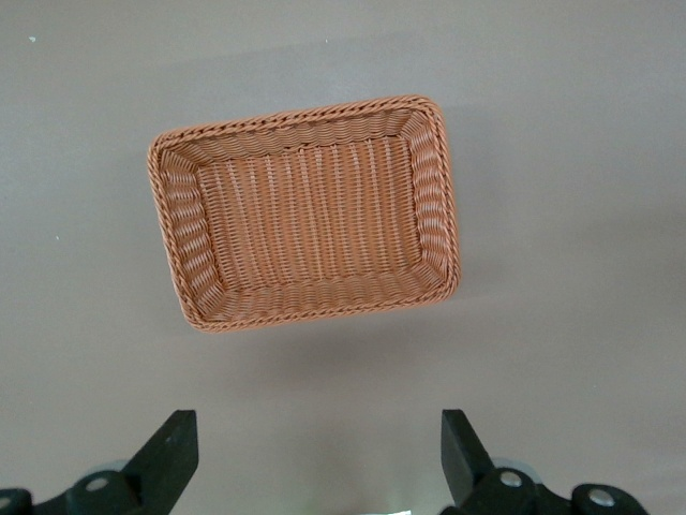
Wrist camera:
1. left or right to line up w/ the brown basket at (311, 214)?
left
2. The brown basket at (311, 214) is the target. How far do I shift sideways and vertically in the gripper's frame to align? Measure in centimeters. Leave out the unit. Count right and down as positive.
-3.6, -9.1
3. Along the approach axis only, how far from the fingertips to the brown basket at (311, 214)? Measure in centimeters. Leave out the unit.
38.4
